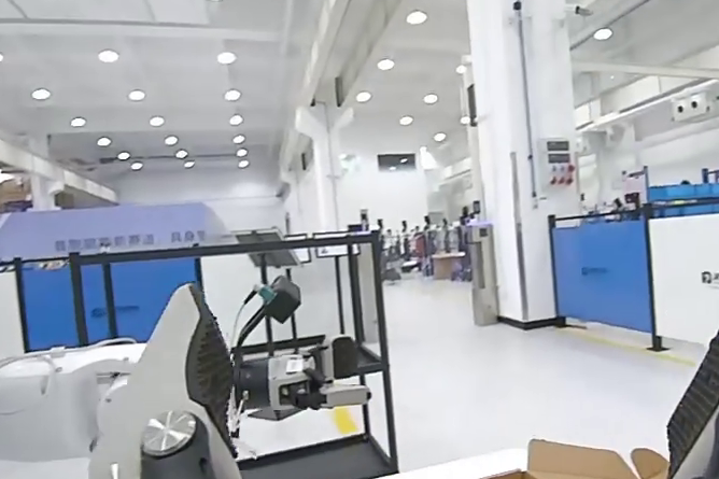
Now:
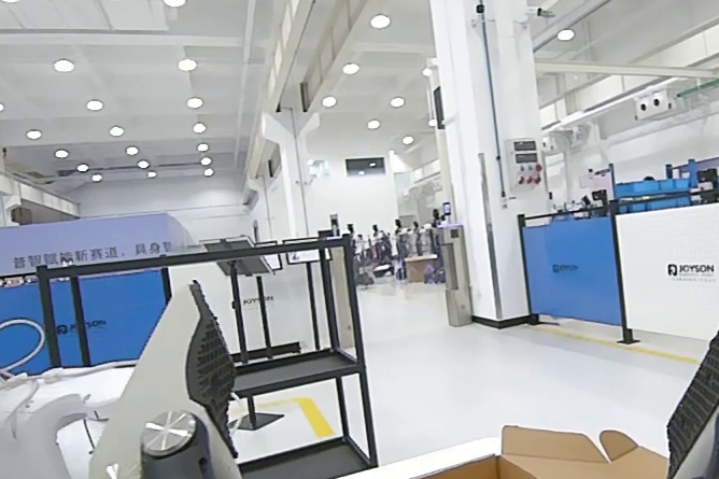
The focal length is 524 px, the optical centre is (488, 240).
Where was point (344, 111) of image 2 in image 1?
[378, 106]
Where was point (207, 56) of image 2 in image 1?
[245, 49]
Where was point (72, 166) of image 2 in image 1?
[113, 154]
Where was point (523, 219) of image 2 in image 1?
[553, 219]
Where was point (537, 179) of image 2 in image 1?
[569, 179]
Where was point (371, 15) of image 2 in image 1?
[408, 11]
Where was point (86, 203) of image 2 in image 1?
[126, 191]
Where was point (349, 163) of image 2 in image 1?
[381, 158]
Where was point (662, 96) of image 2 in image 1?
[700, 98]
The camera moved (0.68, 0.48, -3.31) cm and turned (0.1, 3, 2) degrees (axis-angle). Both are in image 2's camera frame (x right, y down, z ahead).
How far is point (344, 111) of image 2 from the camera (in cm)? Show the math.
Same point in image 1: (378, 106)
Lens distortion: small
Corrected for the turn = (378, 106) rotated by (-0.1, -3, -2) degrees = (344, 110)
Disparity in y = 110 - 111 = -1 px, too small to triangulate
Estimated depth ≈ 535.2 cm
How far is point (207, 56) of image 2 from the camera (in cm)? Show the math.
Same point in image 1: (245, 49)
Lens distortion: small
Corrected for the turn = (245, 49) rotated by (-0.1, -3, -2) degrees = (204, 54)
Disparity in x = 204 - 207 = -3 px, too small to triangulate
Estimated depth ≈ 528.5 cm
